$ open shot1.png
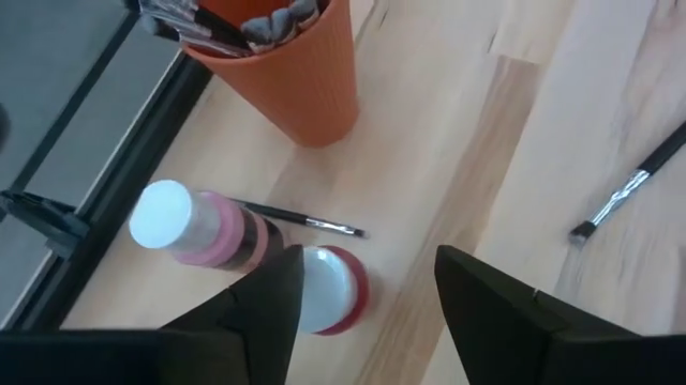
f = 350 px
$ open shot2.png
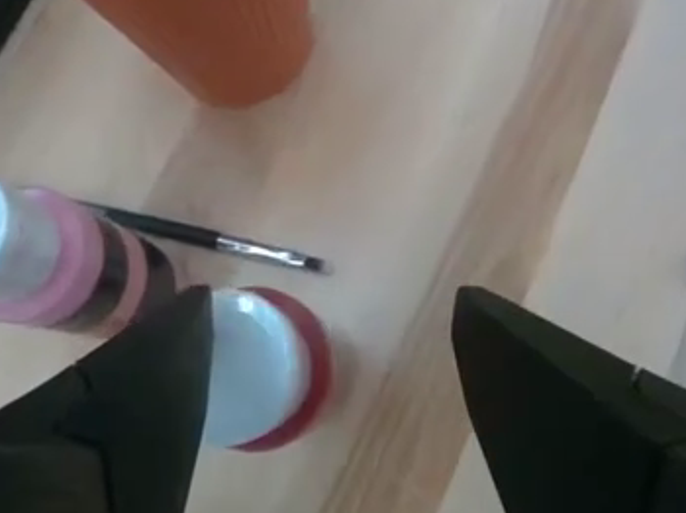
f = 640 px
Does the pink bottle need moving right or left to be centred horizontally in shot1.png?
right
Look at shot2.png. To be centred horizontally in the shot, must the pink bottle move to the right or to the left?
right
